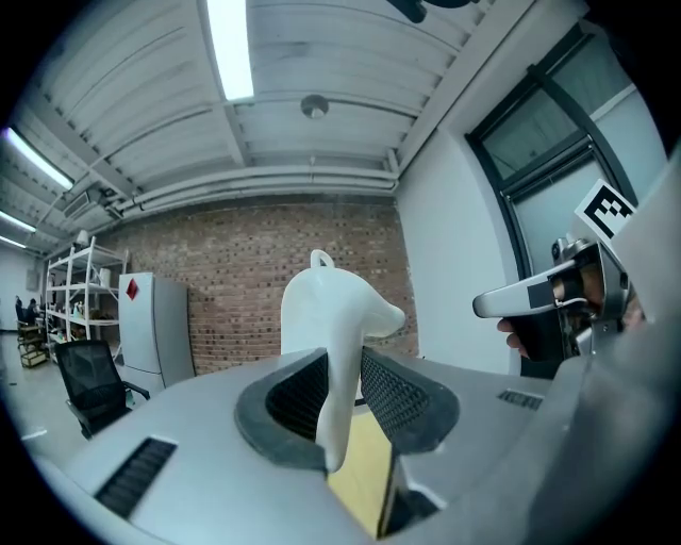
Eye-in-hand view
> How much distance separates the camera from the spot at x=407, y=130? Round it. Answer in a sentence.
It's about 1.3 metres away.
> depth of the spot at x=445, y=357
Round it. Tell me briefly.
1.3 metres from the camera.
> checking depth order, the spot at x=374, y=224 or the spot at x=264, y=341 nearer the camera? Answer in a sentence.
The spot at x=264, y=341 is the nearer one.
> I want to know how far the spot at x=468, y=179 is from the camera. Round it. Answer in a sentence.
The depth is 0.9 metres.
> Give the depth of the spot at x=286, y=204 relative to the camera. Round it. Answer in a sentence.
The camera is 1.7 metres from the spot at x=286, y=204.
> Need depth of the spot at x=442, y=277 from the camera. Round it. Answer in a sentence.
It's about 1.4 metres away.
